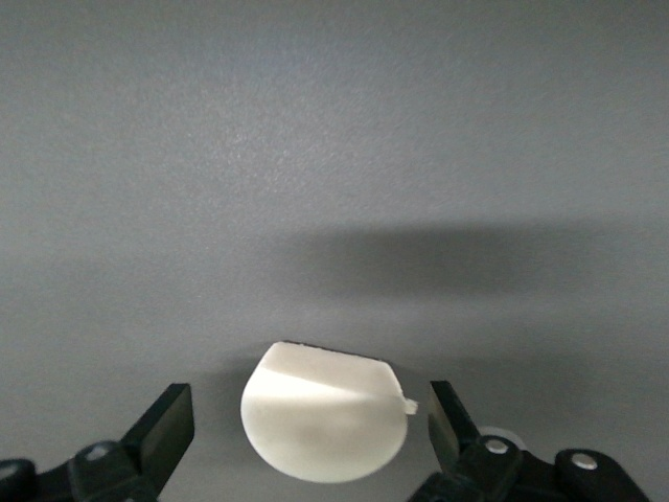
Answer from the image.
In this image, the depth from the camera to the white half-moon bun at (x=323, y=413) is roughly 15.4 centimeters.
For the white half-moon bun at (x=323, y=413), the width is 6.5 centimeters.
